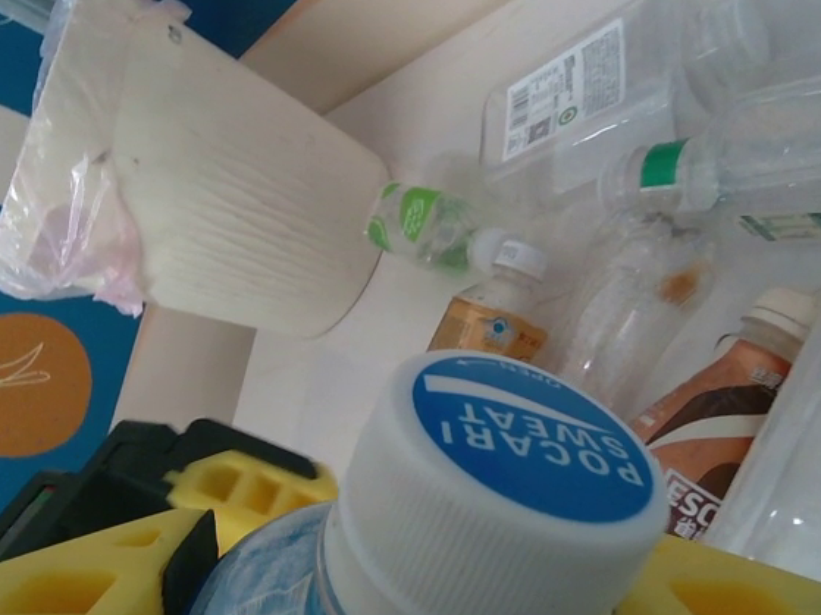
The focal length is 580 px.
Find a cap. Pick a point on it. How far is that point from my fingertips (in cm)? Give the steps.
Where the fingertips would meet: at (390, 537), depth ≈ 9.4 cm
Cap: at (497, 518), depth ≈ 5.1 cm
Forward = object depth - fingertip depth = 5.1 - 9.4 = -4.3 cm
Right of the fingertips ≈ 0.9 cm
Down from the fingertips ≈ -1.7 cm
Total distance = √(forward² + right² + down²) = √((-4.3)² + 0.9² + (-1.7)²) = 4.7 cm
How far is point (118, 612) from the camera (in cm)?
6.2
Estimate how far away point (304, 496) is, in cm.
15.1
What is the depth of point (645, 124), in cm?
30.3
